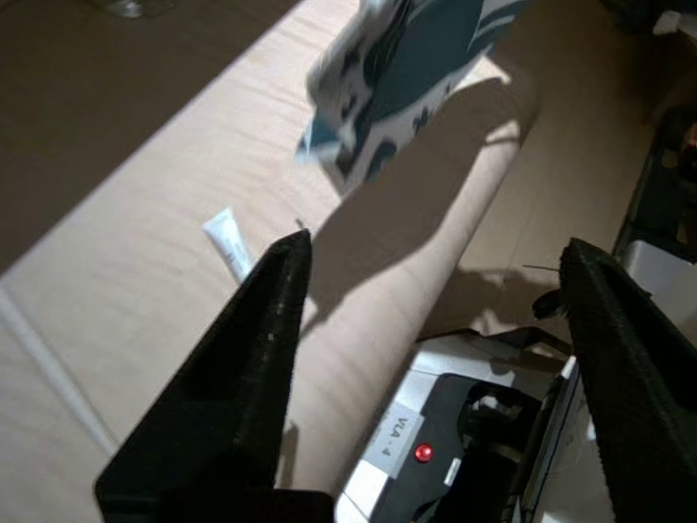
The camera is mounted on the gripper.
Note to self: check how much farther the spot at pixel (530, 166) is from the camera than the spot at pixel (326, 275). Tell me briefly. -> 965 mm.
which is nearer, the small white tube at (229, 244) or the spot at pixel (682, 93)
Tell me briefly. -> Should be the small white tube at (229, 244).
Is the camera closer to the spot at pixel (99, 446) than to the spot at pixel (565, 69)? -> Yes
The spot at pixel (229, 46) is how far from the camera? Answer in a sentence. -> It's about 381 mm away.
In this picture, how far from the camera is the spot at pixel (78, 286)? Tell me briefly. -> 297 mm.
